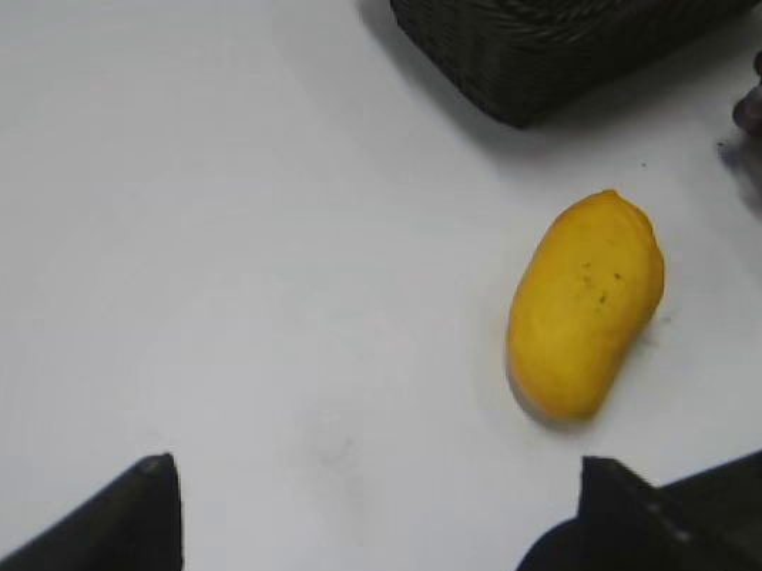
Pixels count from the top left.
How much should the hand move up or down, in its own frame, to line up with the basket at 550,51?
Up 7.4 centimetres.
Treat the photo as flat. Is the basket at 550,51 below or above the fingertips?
Above.
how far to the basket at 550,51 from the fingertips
30.6 centimetres.
